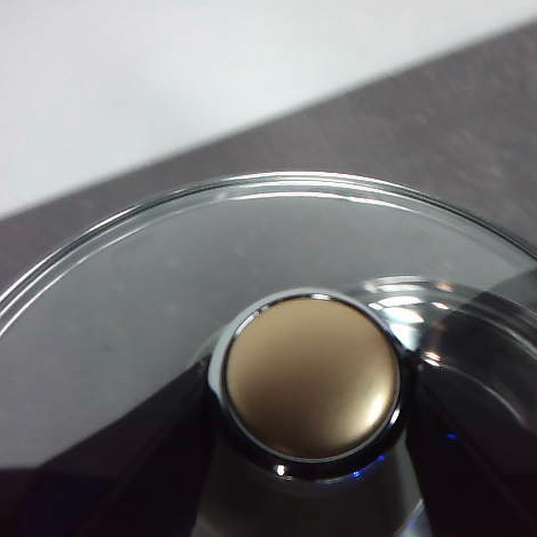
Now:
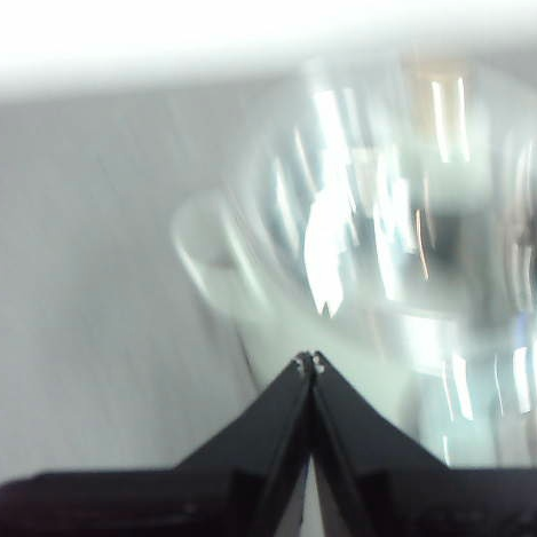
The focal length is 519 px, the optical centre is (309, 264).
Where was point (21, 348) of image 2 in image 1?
out of view
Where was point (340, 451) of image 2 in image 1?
on the gripper
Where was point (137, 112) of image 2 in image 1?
hidden
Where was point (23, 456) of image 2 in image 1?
out of view
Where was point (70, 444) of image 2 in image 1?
out of view
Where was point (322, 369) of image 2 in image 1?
on the gripper
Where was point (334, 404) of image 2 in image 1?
on the gripper
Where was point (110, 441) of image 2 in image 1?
out of view
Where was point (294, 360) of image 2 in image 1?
on the gripper
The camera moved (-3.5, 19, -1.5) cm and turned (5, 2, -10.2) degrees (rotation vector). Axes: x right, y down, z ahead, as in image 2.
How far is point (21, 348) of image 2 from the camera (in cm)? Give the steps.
Match in image 1: out of view, so can't triangulate
Depth by eye ≈ 40.2 cm
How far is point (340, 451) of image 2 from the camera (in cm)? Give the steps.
Match in image 1: it moves with the camera, so can't triangulate
Depth by eye ≈ 8.4 cm
